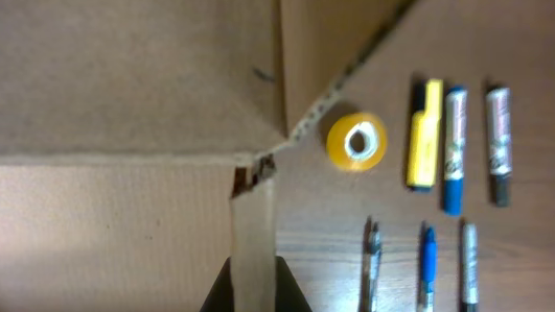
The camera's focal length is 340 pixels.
Is distance camera to the spot at pixel (392, 305) smaller than 60 centimetres? Yep
what is distance of the spot at pixel (460, 272) to the camera
(in centimeters) Write numbers in words. Thirty-nine centimetres
Which is the more distant of the spot at pixel (531, 276) and the spot at pixel (375, 178)? The spot at pixel (531, 276)
Estimate how far the spot at pixel (392, 305) lies from the spot at pixel (460, 272) in the physical scene. (in centimeters) Write numbers in words. Nine centimetres
